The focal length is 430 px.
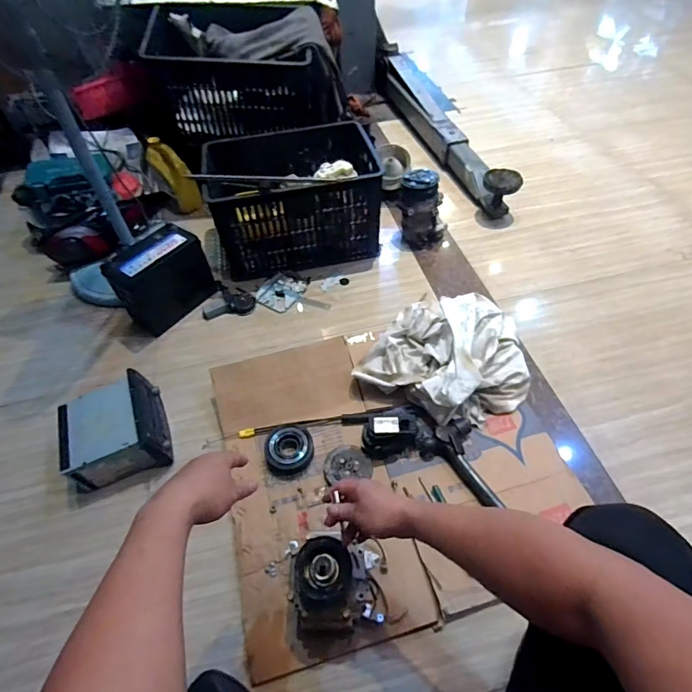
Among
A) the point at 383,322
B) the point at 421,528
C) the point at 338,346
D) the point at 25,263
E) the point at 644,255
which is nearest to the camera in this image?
the point at 421,528

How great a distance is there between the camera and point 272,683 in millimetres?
694

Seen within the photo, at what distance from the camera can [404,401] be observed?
100.7 cm

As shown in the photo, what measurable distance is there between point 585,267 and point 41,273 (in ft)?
5.992

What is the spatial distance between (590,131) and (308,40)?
1296 millimetres

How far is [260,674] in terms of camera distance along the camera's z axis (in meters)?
0.702

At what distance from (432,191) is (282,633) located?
3.879 ft

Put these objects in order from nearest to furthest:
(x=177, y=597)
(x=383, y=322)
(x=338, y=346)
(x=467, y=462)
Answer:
(x=177, y=597) < (x=467, y=462) < (x=338, y=346) < (x=383, y=322)

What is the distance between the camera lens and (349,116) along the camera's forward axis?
6.229ft

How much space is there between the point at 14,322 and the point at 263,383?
0.875 metres

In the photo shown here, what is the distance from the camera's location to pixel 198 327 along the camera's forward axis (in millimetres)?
1224

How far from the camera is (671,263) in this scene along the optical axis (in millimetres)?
1315

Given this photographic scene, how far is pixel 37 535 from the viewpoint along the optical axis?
0.883 meters

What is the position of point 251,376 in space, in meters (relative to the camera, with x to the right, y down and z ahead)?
(-0.227, 0.073, 1.018)

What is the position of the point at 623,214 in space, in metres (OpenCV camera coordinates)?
(0.932, -0.443, 1.435)

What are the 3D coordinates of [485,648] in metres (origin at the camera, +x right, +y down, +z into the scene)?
(0.229, 0.497, 0.702)

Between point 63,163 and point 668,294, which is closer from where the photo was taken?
point 668,294

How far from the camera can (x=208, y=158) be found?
133.1cm

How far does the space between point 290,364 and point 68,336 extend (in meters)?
0.739

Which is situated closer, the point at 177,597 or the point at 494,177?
the point at 177,597

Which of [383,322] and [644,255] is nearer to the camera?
[383,322]

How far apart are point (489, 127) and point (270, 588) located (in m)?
2.066

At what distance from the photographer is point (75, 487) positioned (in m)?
0.933
